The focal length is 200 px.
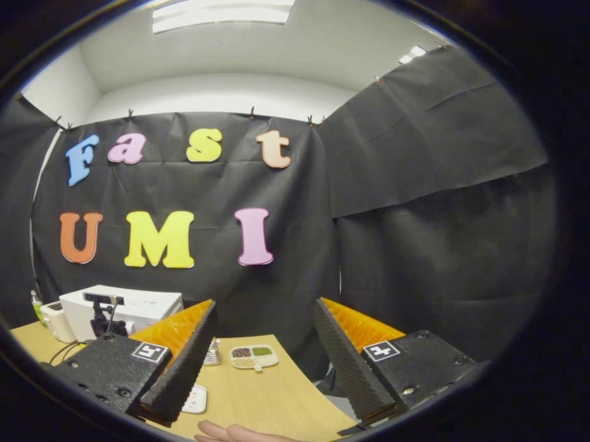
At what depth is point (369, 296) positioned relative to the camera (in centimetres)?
81.3

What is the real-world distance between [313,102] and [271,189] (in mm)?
1302

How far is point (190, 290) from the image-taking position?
773 millimetres

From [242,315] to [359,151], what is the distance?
108.0 centimetres

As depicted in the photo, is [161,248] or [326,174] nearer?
[161,248]

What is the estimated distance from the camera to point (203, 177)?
0.906m

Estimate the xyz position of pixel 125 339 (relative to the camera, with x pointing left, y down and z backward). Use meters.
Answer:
(0.082, 0.070, -0.054)

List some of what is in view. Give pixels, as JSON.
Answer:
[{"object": "desk", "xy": [257, 399]}]

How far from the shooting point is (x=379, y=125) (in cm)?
76.5

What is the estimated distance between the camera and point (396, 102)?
2.126 feet

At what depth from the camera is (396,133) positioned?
2.265ft

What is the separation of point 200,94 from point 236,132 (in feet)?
2.307

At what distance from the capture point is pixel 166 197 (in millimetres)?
824

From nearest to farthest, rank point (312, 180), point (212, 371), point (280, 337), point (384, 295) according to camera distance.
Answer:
point (212, 371)
point (384, 295)
point (280, 337)
point (312, 180)

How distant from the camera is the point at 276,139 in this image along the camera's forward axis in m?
1.089

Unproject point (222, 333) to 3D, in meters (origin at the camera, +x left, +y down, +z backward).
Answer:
(0.331, 0.630, -0.778)

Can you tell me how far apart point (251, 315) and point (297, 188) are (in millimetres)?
788

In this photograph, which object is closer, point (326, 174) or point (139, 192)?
point (139, 192)
